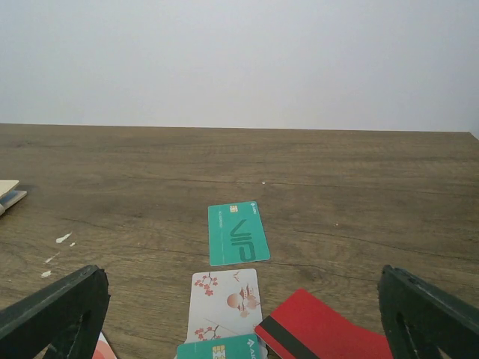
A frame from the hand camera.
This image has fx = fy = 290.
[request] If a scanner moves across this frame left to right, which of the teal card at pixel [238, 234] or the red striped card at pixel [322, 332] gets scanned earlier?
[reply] The teal card
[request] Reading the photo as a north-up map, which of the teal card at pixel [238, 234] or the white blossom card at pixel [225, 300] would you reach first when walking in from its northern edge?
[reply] The teal card
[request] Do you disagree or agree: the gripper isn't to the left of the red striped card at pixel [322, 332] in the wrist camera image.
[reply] Disagree
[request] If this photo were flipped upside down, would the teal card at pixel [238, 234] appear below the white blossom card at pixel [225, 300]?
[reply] Yes
